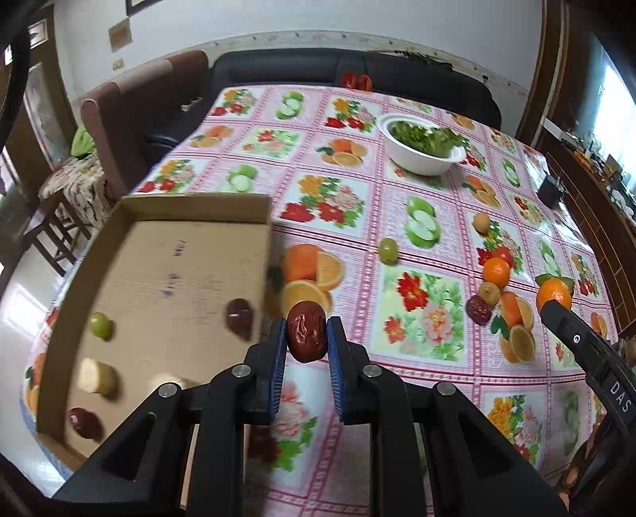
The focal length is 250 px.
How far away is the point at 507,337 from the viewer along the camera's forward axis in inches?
7.25

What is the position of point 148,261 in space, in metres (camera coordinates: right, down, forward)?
(-0.172, 0.001, 0.227)

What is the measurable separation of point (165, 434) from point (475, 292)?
28.2 centimetres

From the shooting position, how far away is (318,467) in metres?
0.130

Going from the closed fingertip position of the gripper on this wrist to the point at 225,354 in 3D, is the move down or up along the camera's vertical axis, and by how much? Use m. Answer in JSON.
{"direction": "down", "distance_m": 0.039}

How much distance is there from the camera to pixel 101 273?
21.0cm

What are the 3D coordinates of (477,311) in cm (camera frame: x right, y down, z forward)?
(16.5, 4.9, 19.0)

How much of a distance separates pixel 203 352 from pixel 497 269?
29.3cm

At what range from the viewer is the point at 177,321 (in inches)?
7.52

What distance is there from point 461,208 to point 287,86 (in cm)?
42.7

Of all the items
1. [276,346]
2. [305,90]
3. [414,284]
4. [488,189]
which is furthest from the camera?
[305,90]

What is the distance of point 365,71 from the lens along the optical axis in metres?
1.030

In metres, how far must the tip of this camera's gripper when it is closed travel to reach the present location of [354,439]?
0.104

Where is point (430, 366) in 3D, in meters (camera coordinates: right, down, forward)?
(0.107, 0.090, 0.176)

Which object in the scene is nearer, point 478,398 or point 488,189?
point 478,398

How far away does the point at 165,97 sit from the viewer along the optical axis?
3.376ft

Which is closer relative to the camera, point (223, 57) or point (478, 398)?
point (478, 398)

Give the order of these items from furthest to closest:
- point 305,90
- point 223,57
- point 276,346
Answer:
point 223,57
point 305,90
point 276,346

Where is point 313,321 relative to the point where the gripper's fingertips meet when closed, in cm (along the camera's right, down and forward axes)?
(0.4, -0.6, -1.6)

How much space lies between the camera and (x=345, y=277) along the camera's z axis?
0.759ft

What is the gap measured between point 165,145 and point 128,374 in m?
1.233

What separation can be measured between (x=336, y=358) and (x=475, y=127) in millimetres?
604

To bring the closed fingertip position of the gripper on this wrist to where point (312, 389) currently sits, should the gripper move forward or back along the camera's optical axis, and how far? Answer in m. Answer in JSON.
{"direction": "forward", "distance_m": 0.039}

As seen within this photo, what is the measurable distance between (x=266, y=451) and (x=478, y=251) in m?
0.309

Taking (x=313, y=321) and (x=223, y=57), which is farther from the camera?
(x=223, y=57)

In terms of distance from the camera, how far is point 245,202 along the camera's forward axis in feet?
0.808

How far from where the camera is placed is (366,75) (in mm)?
1037
